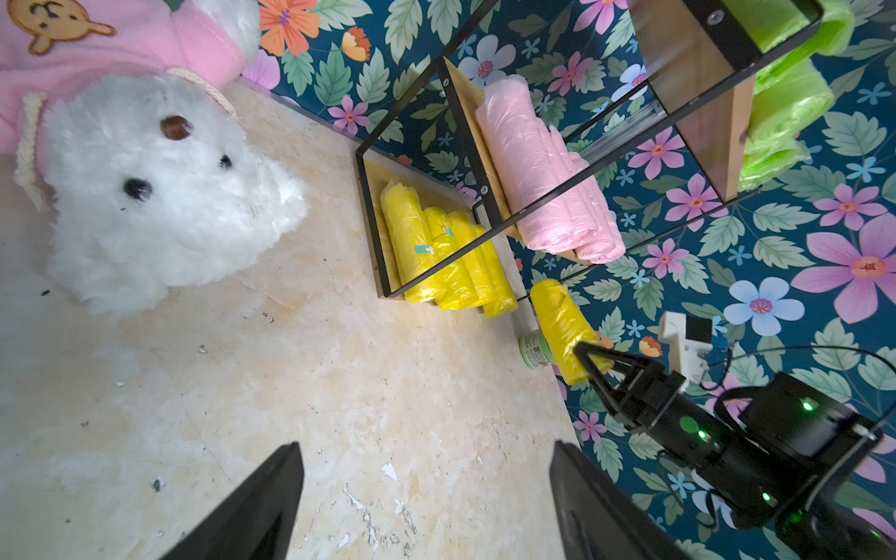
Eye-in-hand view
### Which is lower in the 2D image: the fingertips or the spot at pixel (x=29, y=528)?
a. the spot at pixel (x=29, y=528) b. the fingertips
a. the spot at pixel (x=29, y=528)

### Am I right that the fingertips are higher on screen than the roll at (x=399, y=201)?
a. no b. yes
a. no

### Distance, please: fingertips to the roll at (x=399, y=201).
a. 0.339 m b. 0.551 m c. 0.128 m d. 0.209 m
a. 0.339 m

